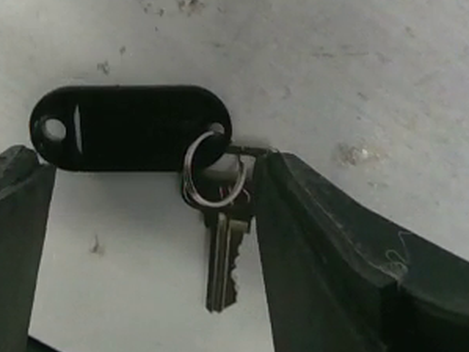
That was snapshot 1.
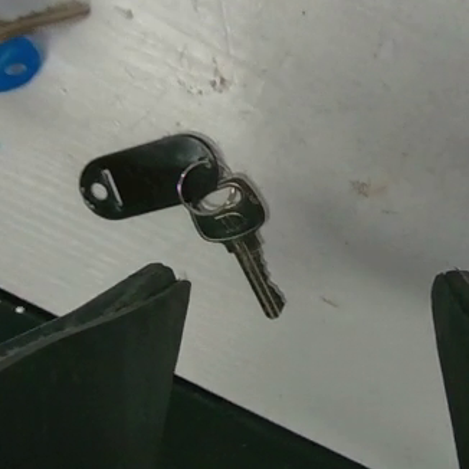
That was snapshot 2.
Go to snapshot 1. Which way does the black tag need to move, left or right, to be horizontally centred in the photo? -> Right
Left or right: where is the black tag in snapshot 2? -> Left
